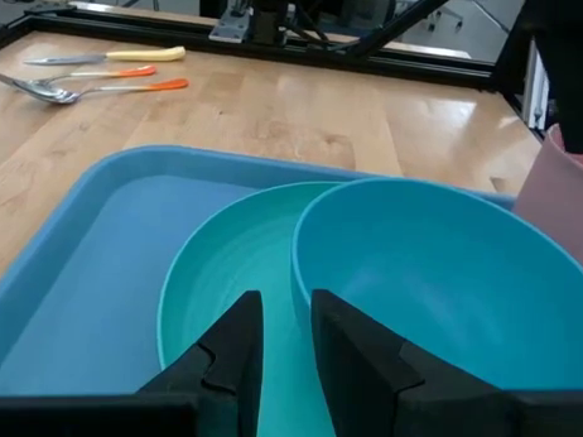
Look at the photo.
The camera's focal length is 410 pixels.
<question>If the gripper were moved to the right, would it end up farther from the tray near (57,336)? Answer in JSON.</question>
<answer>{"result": true}</answer>
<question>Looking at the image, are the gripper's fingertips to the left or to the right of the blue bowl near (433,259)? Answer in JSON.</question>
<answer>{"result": "left"}</answer>
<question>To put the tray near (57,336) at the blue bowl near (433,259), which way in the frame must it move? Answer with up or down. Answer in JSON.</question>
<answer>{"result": "up"}</answer>
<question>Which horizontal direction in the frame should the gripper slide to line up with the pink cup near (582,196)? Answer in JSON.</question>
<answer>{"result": "right"}</answer>
